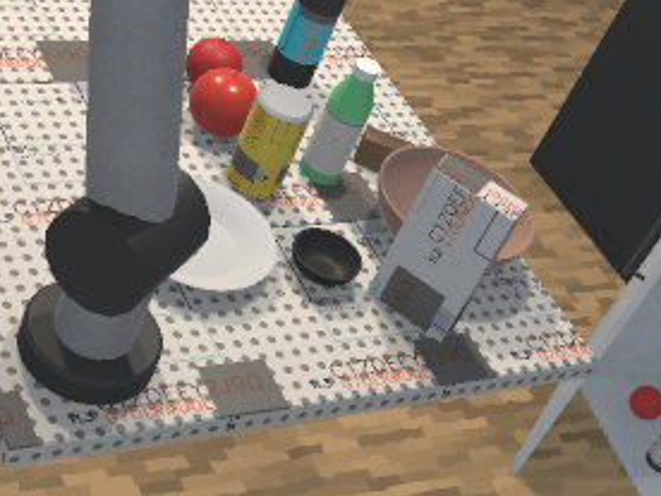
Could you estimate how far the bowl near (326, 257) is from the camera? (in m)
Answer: 1.51
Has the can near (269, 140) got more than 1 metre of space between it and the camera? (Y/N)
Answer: Y.
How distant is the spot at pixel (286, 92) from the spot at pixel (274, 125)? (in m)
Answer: 0.05
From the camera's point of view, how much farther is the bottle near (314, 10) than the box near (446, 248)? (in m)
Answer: 0.24
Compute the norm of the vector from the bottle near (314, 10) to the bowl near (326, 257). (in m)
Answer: 0.34
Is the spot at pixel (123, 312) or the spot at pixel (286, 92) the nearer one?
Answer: spot at pixel (123, 312)
